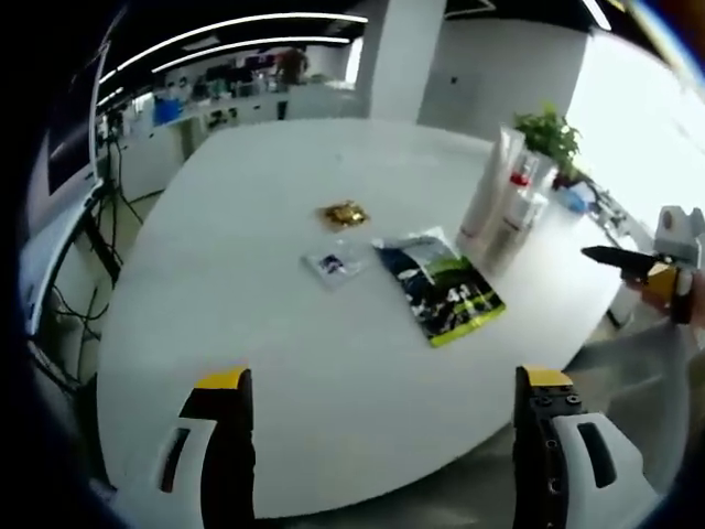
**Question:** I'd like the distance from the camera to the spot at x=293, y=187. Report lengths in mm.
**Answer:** 383 mm

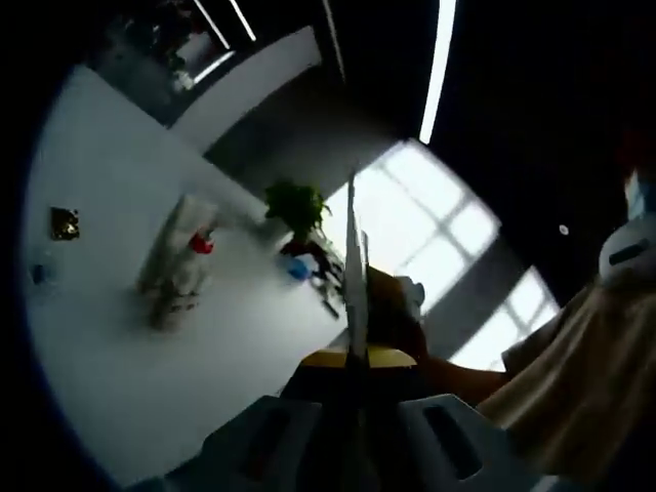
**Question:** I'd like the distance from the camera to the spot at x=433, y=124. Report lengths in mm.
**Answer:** 1925 mm

